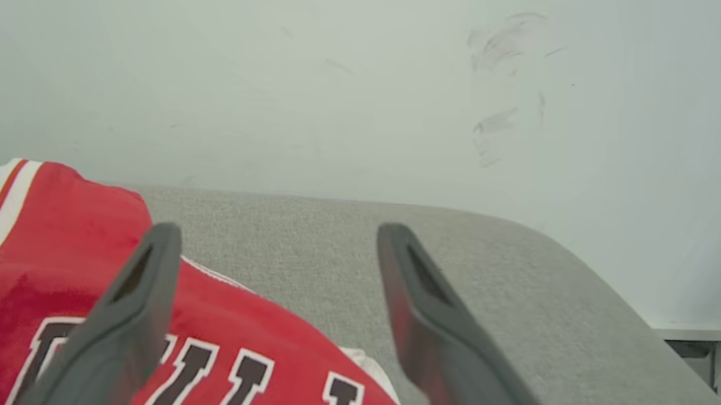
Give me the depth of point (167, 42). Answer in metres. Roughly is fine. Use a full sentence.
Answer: Point (167, 42) sits 0.48 metres from the camera.
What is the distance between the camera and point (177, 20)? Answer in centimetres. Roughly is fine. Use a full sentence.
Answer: The estimated depth of point (177, 20) from the camera is 48 centimetres.
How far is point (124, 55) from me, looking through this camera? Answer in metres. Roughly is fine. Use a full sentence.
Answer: The depth of point (124, 55) is 0.48 metres.
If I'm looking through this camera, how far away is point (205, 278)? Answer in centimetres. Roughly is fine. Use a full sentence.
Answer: The z-distance from the camera to point (205, 278) is 21 centimetres.
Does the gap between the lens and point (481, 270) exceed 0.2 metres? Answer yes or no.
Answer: Yes
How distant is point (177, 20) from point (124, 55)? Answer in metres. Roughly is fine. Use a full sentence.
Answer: The distance of point (124, 55) from point (177, 20) is about 0.07 metres.
